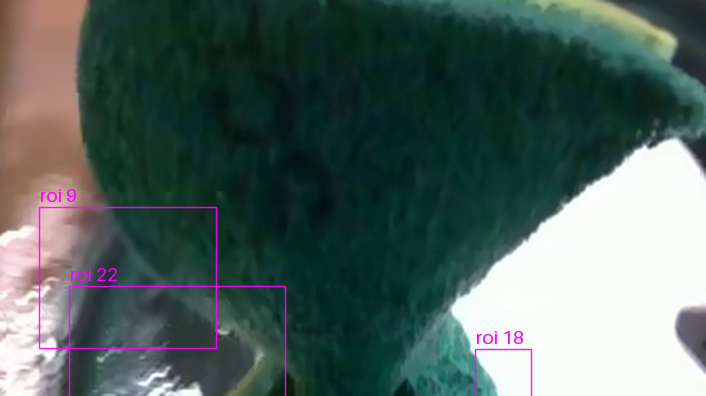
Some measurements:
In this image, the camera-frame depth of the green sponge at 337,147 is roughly 7.2cm.
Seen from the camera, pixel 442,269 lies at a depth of 7.9cm.
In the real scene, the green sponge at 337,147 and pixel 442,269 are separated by 1.9cm, point to point.
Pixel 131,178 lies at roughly 8.0cm from the camera.
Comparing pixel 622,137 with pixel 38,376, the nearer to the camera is pixel 622,137.
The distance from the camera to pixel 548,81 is 7.1cm.
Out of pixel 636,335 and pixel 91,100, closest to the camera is pixel 91,100.
